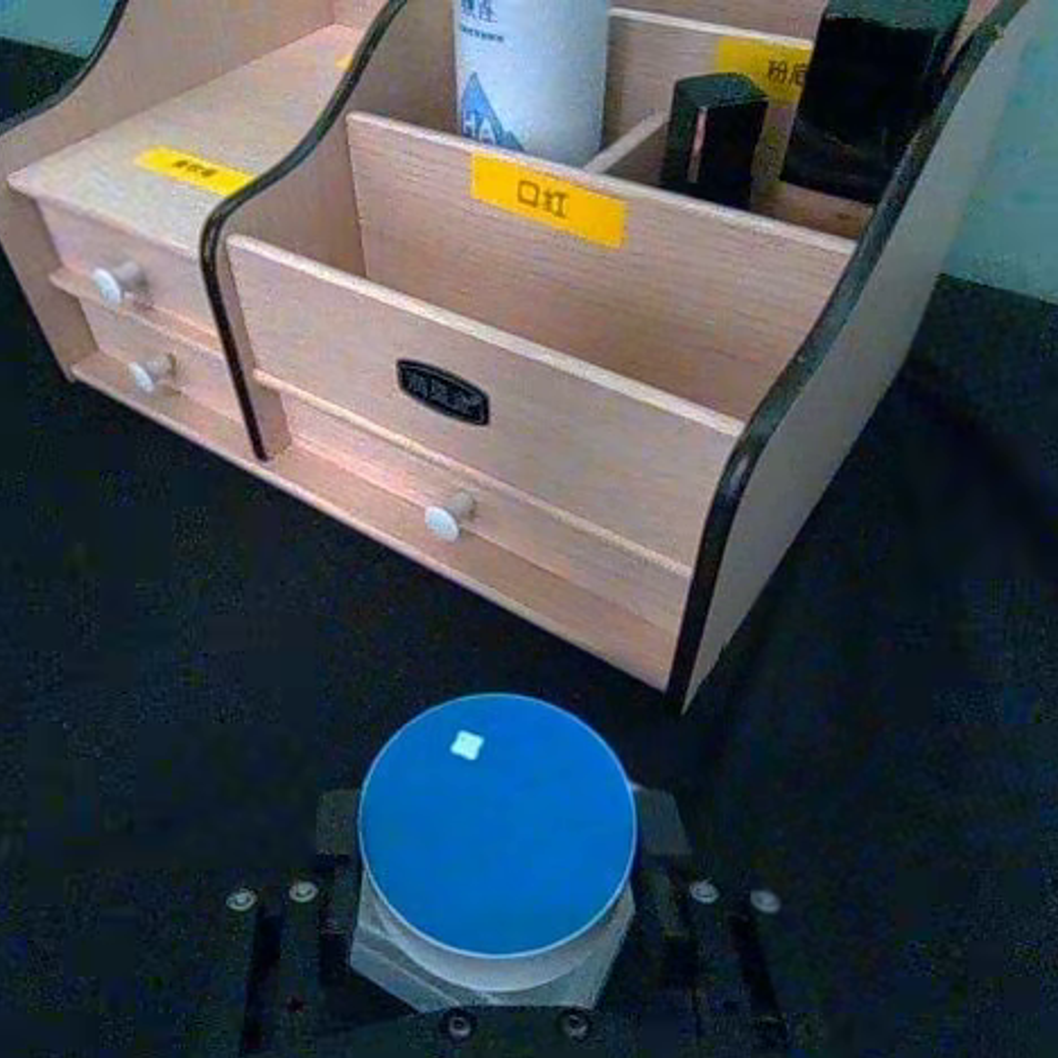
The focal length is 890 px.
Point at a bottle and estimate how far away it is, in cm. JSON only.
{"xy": [530, 55], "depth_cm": 24.2}
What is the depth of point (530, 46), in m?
0.240
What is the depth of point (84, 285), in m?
0.325
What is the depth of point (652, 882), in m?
0.141
